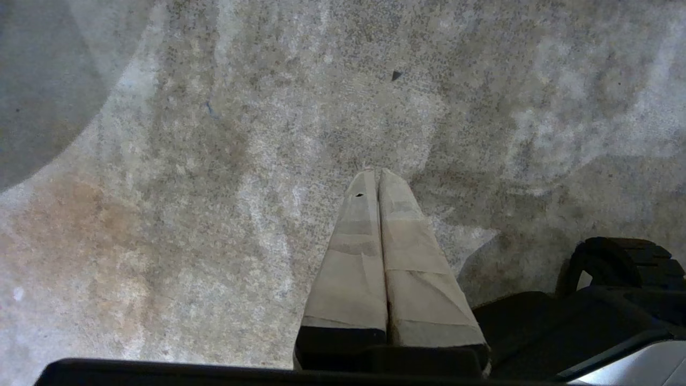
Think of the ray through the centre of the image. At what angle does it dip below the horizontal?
around 75 degrees

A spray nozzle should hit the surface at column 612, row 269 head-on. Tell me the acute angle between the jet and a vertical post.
around 89 degrees

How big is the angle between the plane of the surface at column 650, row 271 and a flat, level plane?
around 66 degrees

